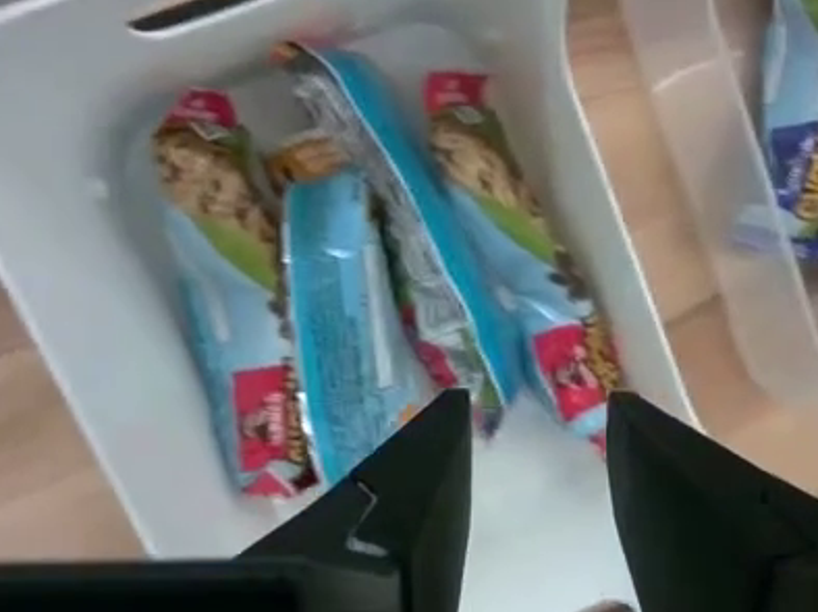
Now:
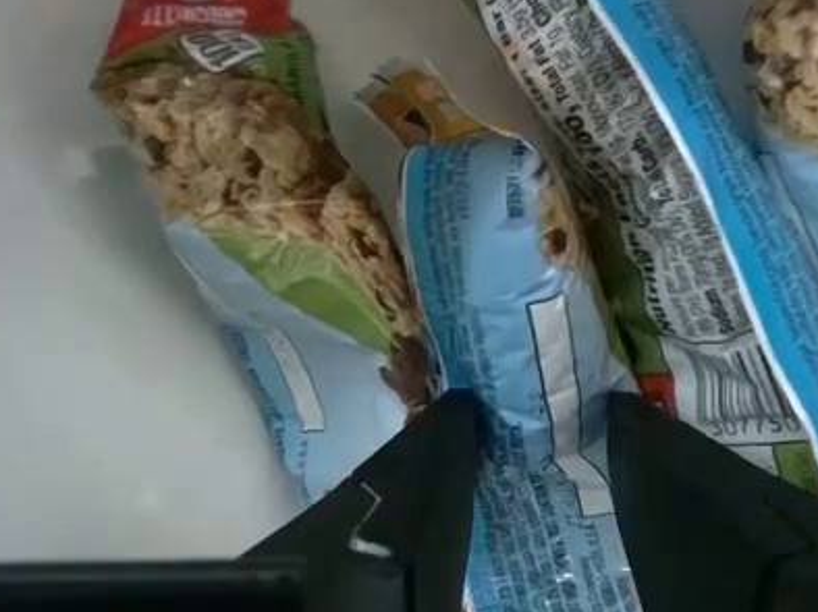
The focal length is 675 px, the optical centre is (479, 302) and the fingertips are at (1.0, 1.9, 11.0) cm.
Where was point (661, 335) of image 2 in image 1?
[407, 282]
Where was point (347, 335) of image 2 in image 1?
[252, 276]
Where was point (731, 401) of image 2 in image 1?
[440, 313]
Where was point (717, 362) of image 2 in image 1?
[430, 290]
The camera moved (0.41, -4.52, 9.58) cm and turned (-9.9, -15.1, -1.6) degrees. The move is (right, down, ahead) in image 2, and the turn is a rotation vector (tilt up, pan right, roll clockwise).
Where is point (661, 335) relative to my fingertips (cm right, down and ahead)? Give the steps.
Match in image 1: (407, 282)
Lens distortion: small
With the camera's turn undone = (407, 282) rotated by (9.9, 15.1, 1.6) degrees = (589, 163)
Disparity in y = 163 - 335 = -172 px
Pixels from centre = 163 - 302 = -139 px
Depth = (focal length * move down - pixels from centre * move ahead) / disparity = (675 * (-4.52) - (-139) * 9.58) / (-172) = (-3051 - (-1331.62)) / (-172) = -1719.38 / (-172) = 10.0 cm
Right of the camera = (x - centre x) * depth / focal length = (661 - 479) * 10.0 / 675 = 2.7 cm
Down from the camera = (y - centre y) * depth / focal length = (335 - 302) * 10.0 / 675 = 0.5 cm
Offset = (right, down, depth) - fingertips = (2.7, 0.5, 10.0) - (1.0, 1.9, 11.0) = (1.7, -1.4, -1.0) cm
Between the fingers? maybe
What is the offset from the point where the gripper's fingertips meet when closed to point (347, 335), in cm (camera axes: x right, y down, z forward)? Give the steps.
Match in image 1: (252, 276)
Lens distortion: small
With the camera's turn undone = (252, 276) rotated by (9.9, 15.1, 1.6) degrees = (438, 157)
Disparity in y = 157 - 335 = -178 px
Pixels from centre = 157 - 302 = -145 px
Depth = (focal length * move down - pixels from centre * move ahead) / disparity = (675 * (-4.52) - (-145) * 9.58) / (-178) = (-3051 - (-1389.1)) / (-178) = -1661.9 / (-178) = 9.3 cm
Right of the camera = (x - centre x) * depth / focal length = (347 - 479) * 9.3 / 675 = -1.8 cm
Down from the camera = (y - centre y) * depth / focal length = (335 - 302) * 9.3 / 675 = 0.5 cm
Offset = (right, down, depth) - fingertips = (-1.8, 0.5, 9.3) - (1.0, 1.9, 11.0) = (-2.8, -1.4, -1.7) cm
Between the fingers? no
